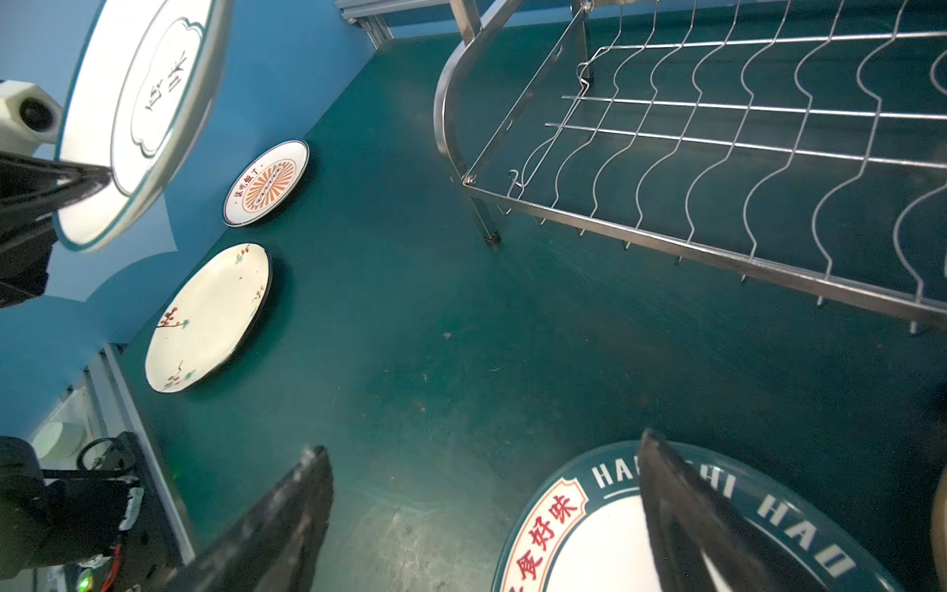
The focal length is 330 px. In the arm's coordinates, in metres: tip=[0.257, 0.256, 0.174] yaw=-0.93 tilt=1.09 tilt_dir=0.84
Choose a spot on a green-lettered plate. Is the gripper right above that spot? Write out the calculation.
Green-lettered plate: pixel (614, 538)
Spot straight below the gripper: (557, 494)
Offset right in the image ≈ 0.028 m
Offset up in the image ≈ -0.021 m
Image right, in the arm's axes = (cos(yaw), sin(yaw)) = (cos(-0.93), sin(-0.93)) = (0.598, -0.802)
Image up, in the arm's axes = (-sin(yaw), cos(yaw)) = (0.802, 0.598)
Move = offset right × image right + offset up × image up = 0.028 × (0.598, -0.802) + (-0.021) × (0.802, 0.598) = (0.000, -0.035) m
New position = tip + move = (0.257, 0.256) + (0.000, -0.035) = (0.257, 0.221) m
Distance to move = √(0.000² + (-0.035)²) = 0.035 m
Lined up (within 0.02 m)? 0.035 ≥ 0.02, so no
